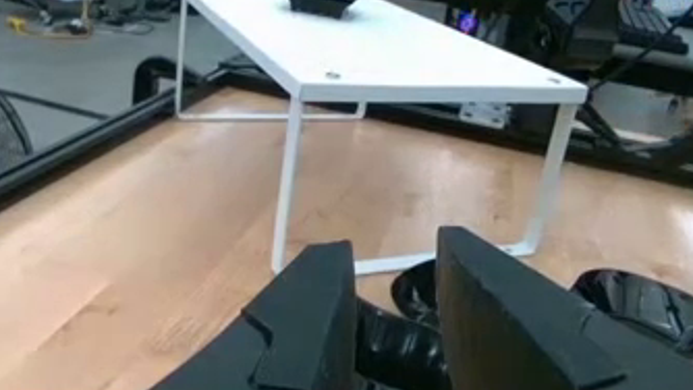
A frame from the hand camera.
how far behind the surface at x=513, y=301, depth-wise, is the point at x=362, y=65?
approximately 350 millimeters

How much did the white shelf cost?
The photo doesn't show what the white shelf cost, so I can't tell.

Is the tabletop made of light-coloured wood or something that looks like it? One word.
Yes

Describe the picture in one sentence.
A robot's dark gripper fingers point toward a white metal shelf standing on a light wooden surface, with shiny black objects near the fingers and cluttered equipment in the background.

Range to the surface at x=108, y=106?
approximately 2898 millimeters

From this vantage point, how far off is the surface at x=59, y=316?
approximately 375 millimeters

